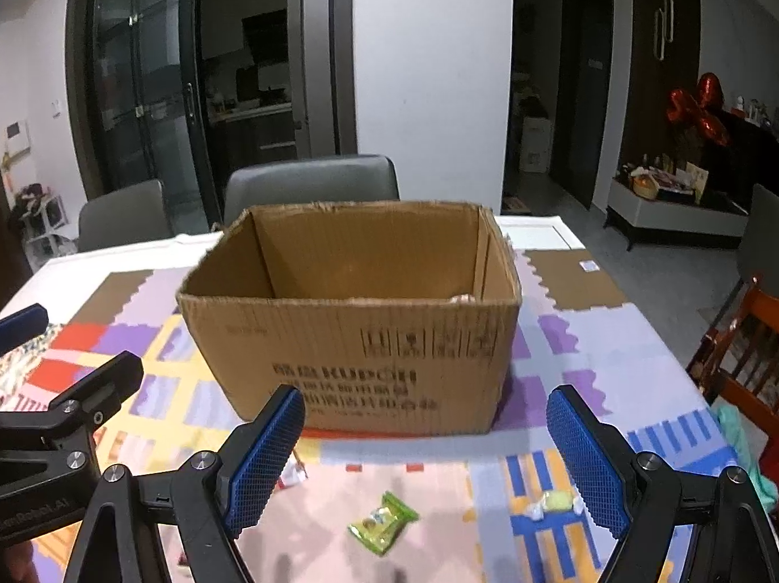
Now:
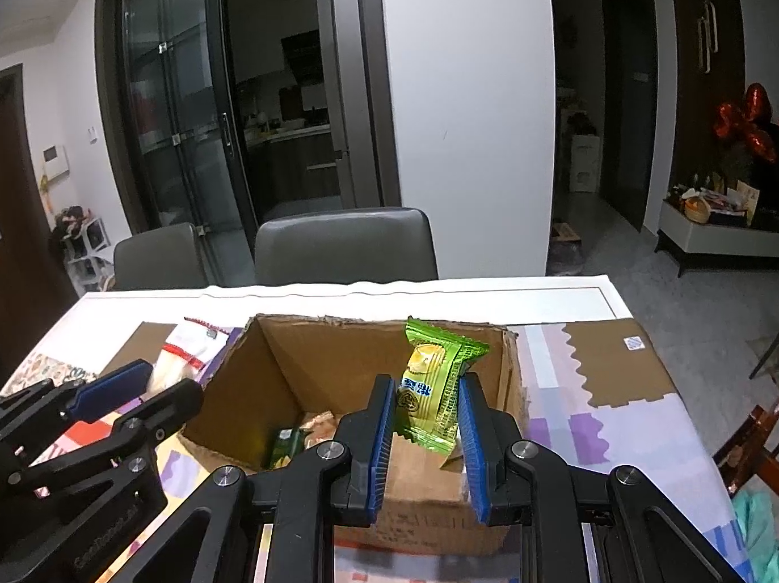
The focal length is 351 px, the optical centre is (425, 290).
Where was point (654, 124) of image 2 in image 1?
[605, 108]
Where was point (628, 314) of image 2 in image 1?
[581, 246]
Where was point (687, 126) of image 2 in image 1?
[638, 109]
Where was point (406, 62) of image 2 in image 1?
[371, 36]
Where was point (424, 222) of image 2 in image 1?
[390, 168]
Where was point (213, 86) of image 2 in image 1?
[179, 59]
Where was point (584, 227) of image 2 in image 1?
[534, 202]
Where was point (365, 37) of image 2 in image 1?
[333, 12]
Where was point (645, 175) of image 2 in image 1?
[595, 156]
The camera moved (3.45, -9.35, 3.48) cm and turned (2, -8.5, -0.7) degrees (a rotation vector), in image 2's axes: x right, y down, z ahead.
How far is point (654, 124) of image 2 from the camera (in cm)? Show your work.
In image 1: (605, 108)
Lens distortion: too large to triangulate
Depth ≈ 193.9 cm
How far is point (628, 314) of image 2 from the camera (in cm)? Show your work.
In image 1: (581, 246)
Lens distortion: too large to triangulate
Depth ≈ 49.9 cm
